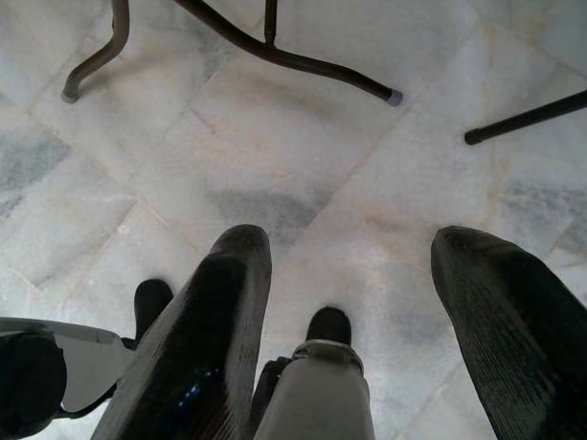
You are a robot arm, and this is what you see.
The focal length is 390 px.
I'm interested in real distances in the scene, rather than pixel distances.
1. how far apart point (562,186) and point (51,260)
89.2 centimetres
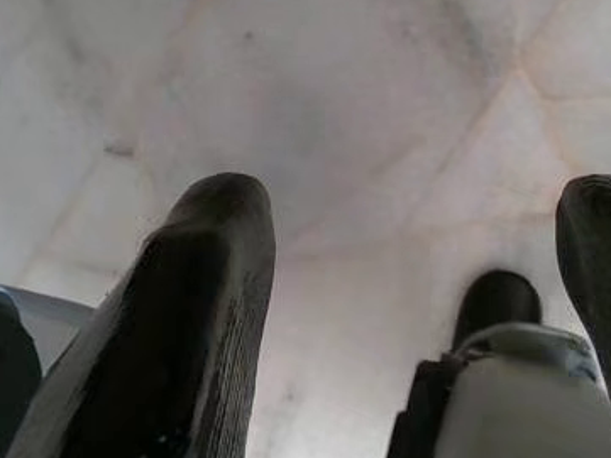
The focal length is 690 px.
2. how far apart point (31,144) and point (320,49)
33.8 centimetres
